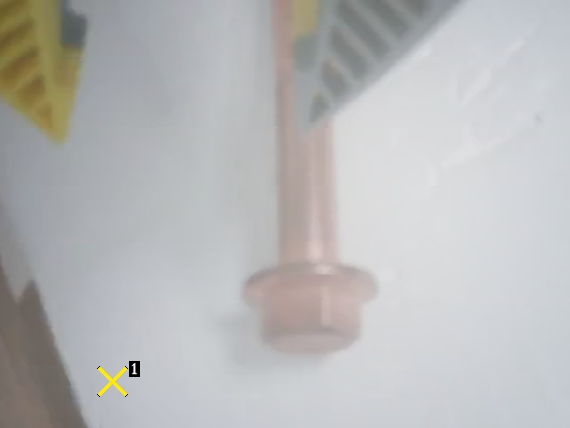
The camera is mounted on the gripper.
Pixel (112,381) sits 6.4 inches from the camera.
